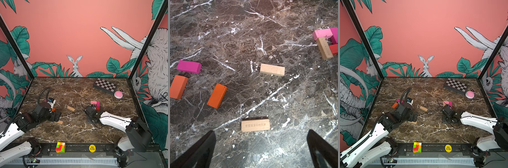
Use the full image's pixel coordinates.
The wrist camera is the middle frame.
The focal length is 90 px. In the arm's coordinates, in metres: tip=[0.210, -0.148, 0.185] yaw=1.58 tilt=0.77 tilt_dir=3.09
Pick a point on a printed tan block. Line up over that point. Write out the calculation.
Printed tan block: at (255, 125)
Where the gripper would land: (256, 121)
Gap right in the picture ≈ -0.003 m
Gap up in the picture ≈ -0.010 m
Picture right, in the arm's axes = (cos(yaw), sin(yaw)) = (cos(1.58), sin(1.58)) = (-0.009, 1.000)
Picture up, in the arm's axes = (-sin(yaw), cos(yaw)) = (-1.000, -0.009)
Move = gap right × picture right + gap up × picture up = -0.003 × (-0.009, 1.000) + (-0.010) × (-1.000, -0.009) = (0.010, -0.003) m
New position = tip + move = (0.210, -0.148) + (0.010, -0.003) = (0.220, -0.151) m
Distance to move = √(0.010² + (-0.003)²) = 0.010 m
Lined up before moving (within 0.02 m)? 0.010 < 0.02, so yes
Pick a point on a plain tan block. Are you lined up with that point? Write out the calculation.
Plain tan block: at (272, 69)
Where the gripper would land: (256, 121)
Gap right in the picture ≈ 0.046 m
Gap up in the picture ≈ 0.138 m
Picture right, in the arm's axes = (cos(yaw), sin(yaw)) = (cos(1.58), sin(1.58)) = (-0.009, 1.000)
Picture up, in the arm's axes = (-sin(yaw), cos(yaw)) = (-1.000, -0.009)
Move = gap right × picture right + gap up × picture up = 0.046 × (-0.009, 1.000) + 0.138 × (-1.000, -0.009) = (-0.138, 0.045) m
New position = tip + move = (0.210, -0.148) + (-0.138, 0.045) = (0.072, -0.103) m
Distance to move = √((-0.138)² + 0.045²) = 0.145 m
Lined up (within 0.02 m)? 0.145 ≥ 0.02, so no
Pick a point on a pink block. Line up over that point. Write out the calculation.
Pink block: at (322, 33)
Where the gripper would land: (256, 121)
Gap right in the picture ≈ 0.228 m
Gap up in the picture ≈ 0.268 m
Picture right, in the arm's axes = (cos(yaw), sin(yaw)) = (cos(1.58), sin(1.58)) = (-0.009, 1.000)
Picture up, in the arm's axes = (-sin(yaw), cos(yaw)) = (-1.000, -0.009)
Move = gap right × picture right + gap up × picture up = 0.228 × (-0.009, 1.000) + 0.268 × (-1.000, -0.009) = (-0.270, 0.226) m
New position = tip + move = (0.210, -0.148) + (-0.270, 0.226) = (-0.060, 0.078) m
Distance to move = √((-0.270)² + 0.226²) = 0.352 m
Lined up before moving (within 0.02 m)? 0.352 ≥ 0.02, so no
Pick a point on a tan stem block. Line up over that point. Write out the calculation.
Tan stem block: at (324, 47)
Where the gripper would land: (256, 121)
Gap right in the picture ≈ 0.226 m
Gap up in the picture ≈ 0.215 m
Picture right, in the arm's axes = (cos(yaw), sin(yaw)) = (cos(1.58), sin(1.58)) = (-0.009, 1.000)
Picture up, in the arm's axes = (-sin(yaw), cos(yaw)) = (-1.000, -0.009)
Move = gap right × picture right + gap up × picture up = 0.226 × (-0.009, 1.000) + 0.215 × (-1.000, -0.009) = (-0.217, 0.224) m
New position = tip + move = (0.210, -0.148) + (-0.217, 0.224) = (-0.007, 0.076) m
Distance to move = √((-0.217)² + 0.224²) = 0.312 m
Lined up before moving (within 0.02 m)? 0.312 ≥ 0.02, so no
